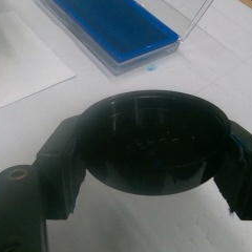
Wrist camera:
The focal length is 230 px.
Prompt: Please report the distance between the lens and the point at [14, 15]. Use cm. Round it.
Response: 22 centimetres

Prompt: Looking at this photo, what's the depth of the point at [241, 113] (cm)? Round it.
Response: 21 centimetres

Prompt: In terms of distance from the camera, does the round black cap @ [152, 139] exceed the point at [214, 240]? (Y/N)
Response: N

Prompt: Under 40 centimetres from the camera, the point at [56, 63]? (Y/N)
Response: Y

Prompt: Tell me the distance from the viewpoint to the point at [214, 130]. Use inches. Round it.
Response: 3 inches

